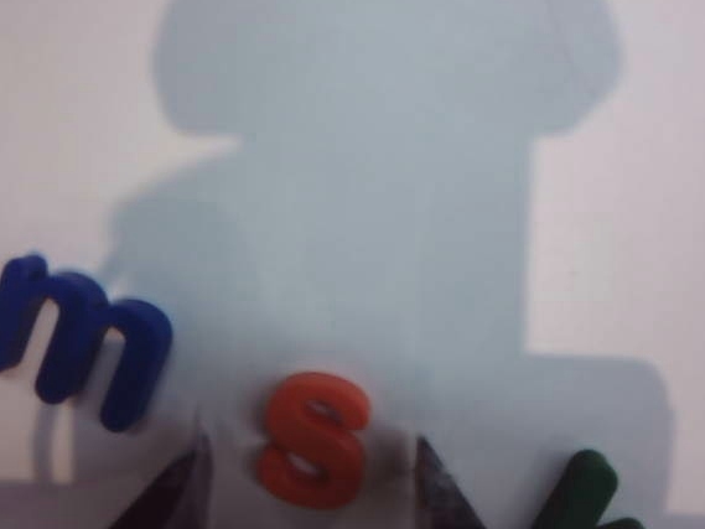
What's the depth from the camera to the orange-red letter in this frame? About 4 in.
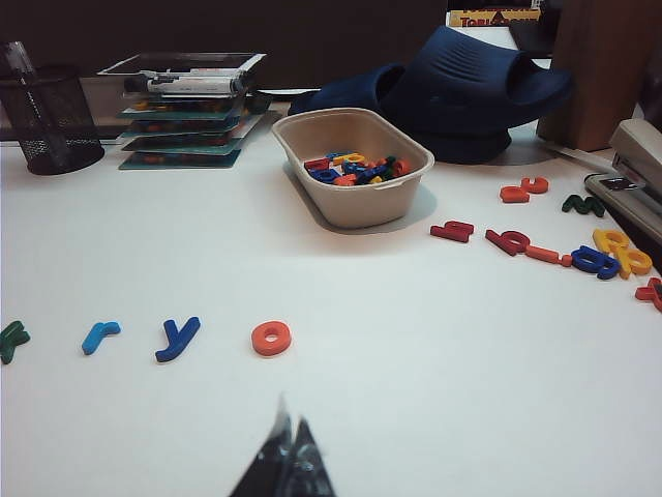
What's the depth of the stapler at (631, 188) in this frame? About 16 in.
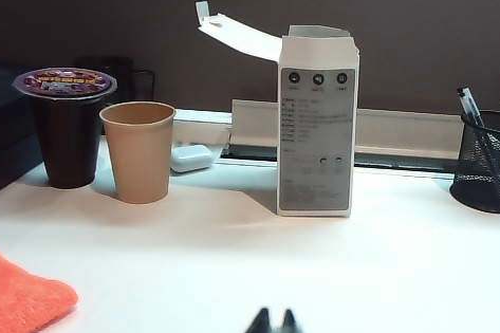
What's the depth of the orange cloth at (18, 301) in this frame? About 13 in.
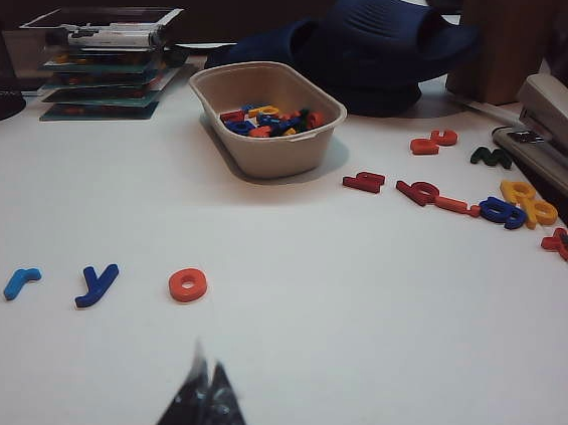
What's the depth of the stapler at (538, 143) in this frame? About 16 in.
